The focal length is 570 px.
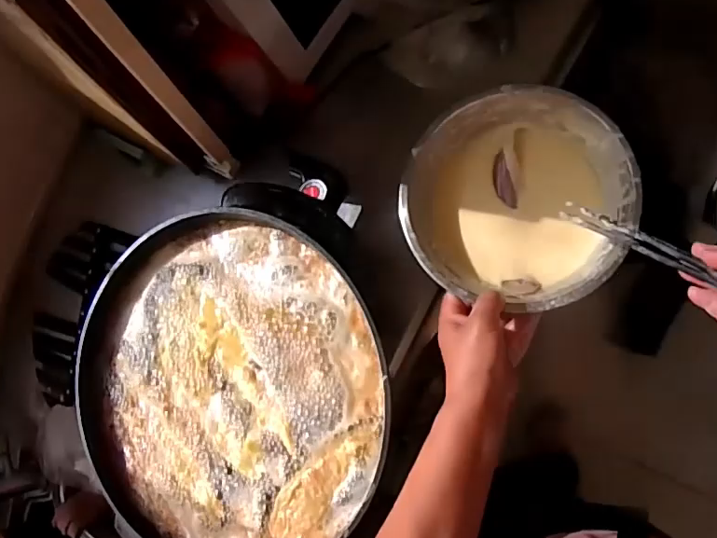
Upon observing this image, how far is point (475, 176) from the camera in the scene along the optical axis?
1.926ft

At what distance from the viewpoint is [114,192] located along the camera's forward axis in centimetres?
79.0

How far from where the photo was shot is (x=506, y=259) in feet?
1.867

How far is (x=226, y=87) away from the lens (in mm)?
625

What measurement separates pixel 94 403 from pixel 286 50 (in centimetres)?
46.3

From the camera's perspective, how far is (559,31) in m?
0.671

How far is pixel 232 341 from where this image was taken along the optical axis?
0.601m

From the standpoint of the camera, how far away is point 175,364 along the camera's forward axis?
0.617m

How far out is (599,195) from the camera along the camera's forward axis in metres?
0.553

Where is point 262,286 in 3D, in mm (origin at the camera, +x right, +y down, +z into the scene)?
(-102, 17, 599)

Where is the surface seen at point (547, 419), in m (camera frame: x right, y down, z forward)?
(0.479, 0.389, 1.384)

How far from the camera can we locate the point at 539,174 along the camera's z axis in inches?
22.59

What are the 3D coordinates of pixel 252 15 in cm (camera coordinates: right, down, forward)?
(-12.6, -26.4, 56.2)
